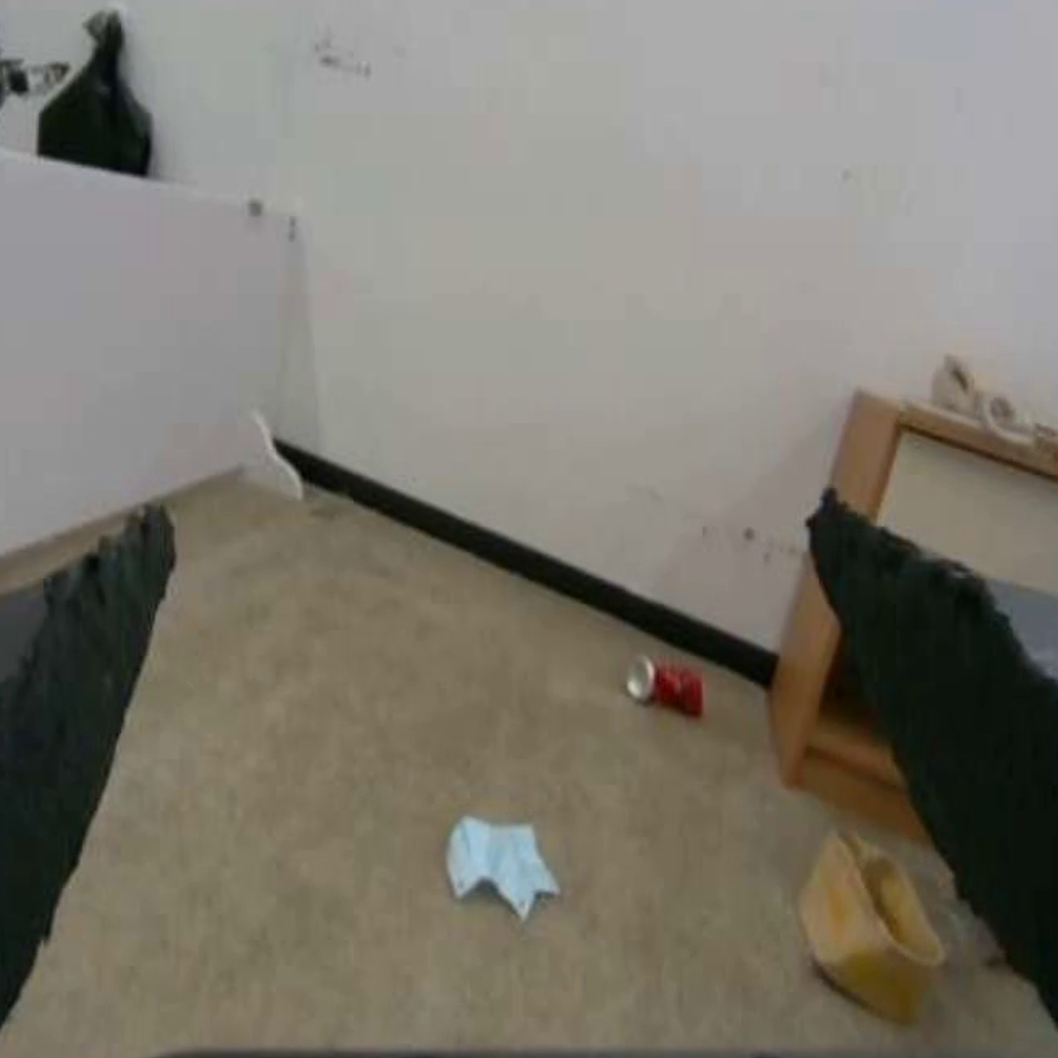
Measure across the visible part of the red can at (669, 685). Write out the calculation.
Physical span ≈ 12.3 cm
Edge pixels: (627, 675), (704, 694)
Span in the image = √((704 - 627)² + (694 - 675)²) = 79 px
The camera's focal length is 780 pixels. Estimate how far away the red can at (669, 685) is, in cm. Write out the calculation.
Distance = focal length × physical span / span in the image = 780 × 12.3 / 79 = 121.4 cm
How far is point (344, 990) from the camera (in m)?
0.663
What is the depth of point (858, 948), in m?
0.801
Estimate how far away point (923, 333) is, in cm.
128.0
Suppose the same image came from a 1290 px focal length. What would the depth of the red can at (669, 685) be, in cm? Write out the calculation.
Distance = focal length × physical span / span in the image = 1290 × 12.3 / 79 = 200.8 cm
